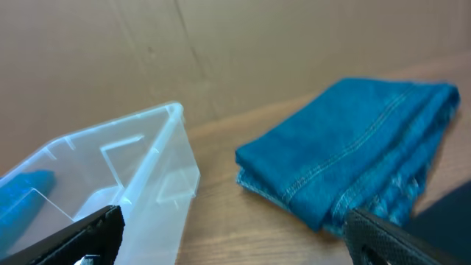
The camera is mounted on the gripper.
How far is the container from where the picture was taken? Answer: It's roughly 45.1 centimeters from the lens.
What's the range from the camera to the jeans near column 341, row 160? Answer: Somewhere near 28.1 centimeters.
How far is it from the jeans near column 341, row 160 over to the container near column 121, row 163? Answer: approx 38.0 centimeters
